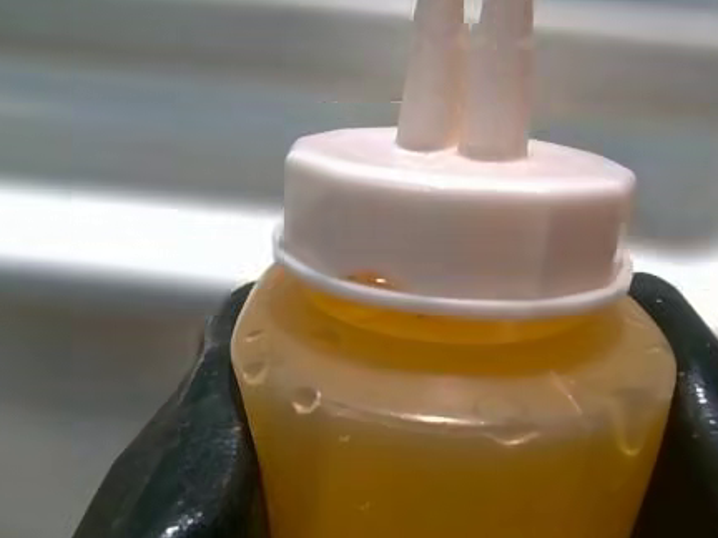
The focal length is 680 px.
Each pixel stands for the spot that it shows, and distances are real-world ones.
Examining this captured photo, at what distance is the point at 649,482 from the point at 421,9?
5.2cm

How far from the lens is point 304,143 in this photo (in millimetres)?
65

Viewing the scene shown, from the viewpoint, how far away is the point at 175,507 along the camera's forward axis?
5.6cm

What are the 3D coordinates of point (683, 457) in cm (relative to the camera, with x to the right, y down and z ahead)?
(3.0, 1.7, 6.0)

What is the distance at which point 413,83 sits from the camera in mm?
64

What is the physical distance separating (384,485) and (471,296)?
0.059 ft

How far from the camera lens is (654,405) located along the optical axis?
0.060 metres

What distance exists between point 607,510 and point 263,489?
0.106 feet

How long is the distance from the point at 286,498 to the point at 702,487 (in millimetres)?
38

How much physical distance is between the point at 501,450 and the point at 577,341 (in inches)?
0.55

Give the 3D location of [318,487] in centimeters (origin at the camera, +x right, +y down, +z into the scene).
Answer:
(-0.4, 2.0, 5.9)

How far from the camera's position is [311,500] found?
60mm

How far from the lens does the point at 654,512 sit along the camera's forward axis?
65mm

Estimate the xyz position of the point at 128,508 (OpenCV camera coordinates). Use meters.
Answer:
(-0.019, 0.020, 0.056)

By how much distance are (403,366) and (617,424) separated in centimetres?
2.0

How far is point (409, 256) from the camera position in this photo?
5.7cm

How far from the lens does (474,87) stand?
0.202 ft

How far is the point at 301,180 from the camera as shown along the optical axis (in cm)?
6.1
